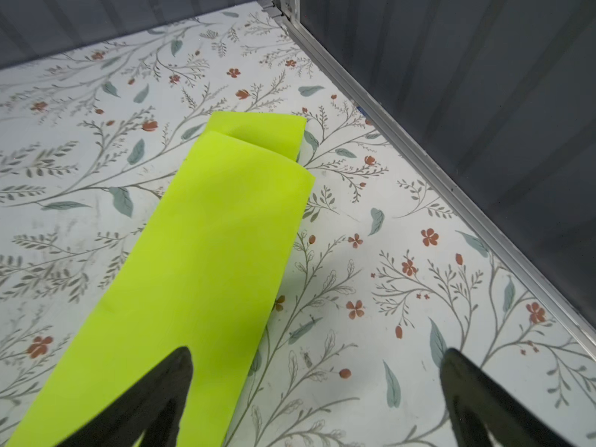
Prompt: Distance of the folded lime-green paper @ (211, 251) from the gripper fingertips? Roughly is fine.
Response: ~5 in

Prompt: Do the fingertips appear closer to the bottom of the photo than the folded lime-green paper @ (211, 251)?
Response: yes

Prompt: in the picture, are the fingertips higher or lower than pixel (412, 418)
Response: higher

